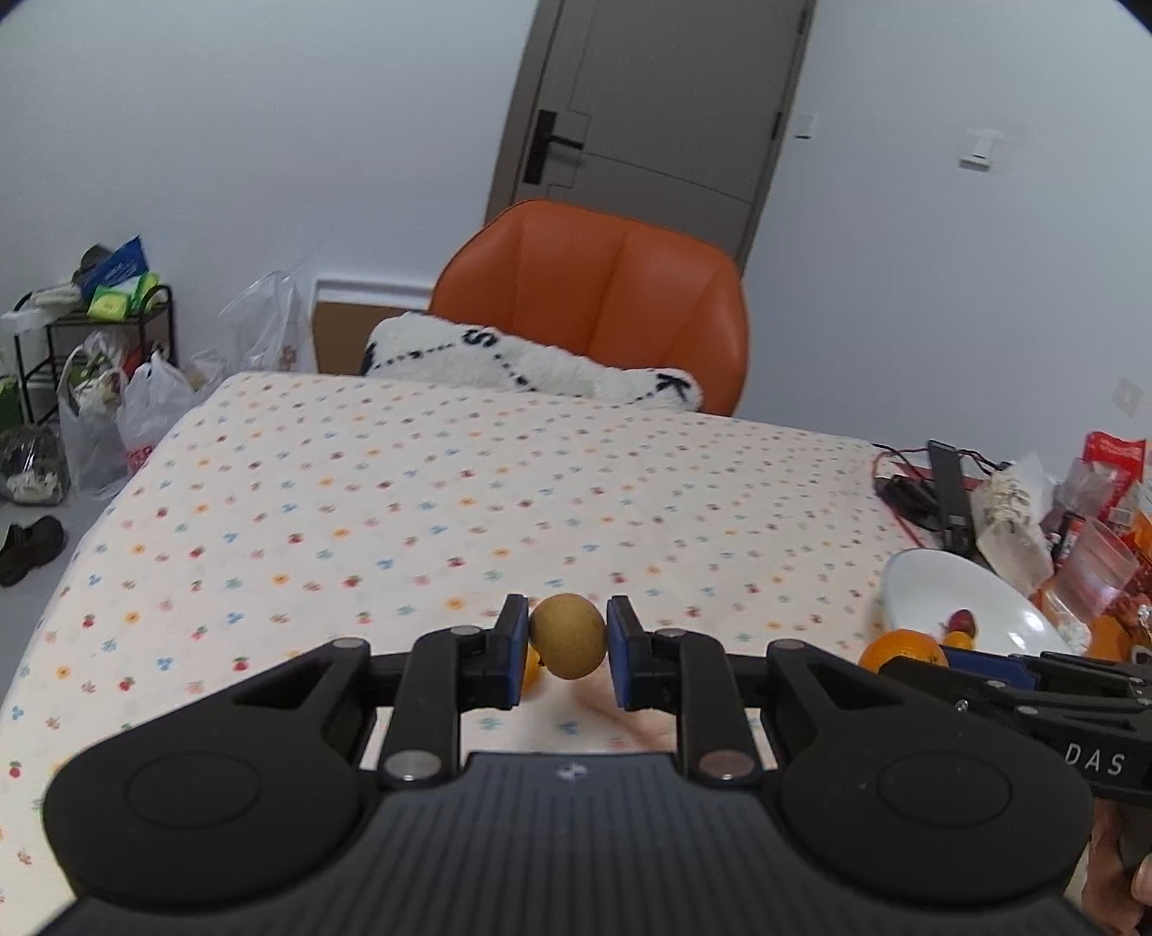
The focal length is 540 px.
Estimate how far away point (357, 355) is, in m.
1.49
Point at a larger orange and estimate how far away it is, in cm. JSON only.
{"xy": [914, 645], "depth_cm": 17.0}
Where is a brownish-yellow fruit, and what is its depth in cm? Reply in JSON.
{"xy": [566, 625], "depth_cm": 14.6}
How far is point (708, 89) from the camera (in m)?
1.31
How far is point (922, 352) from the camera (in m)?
0.99
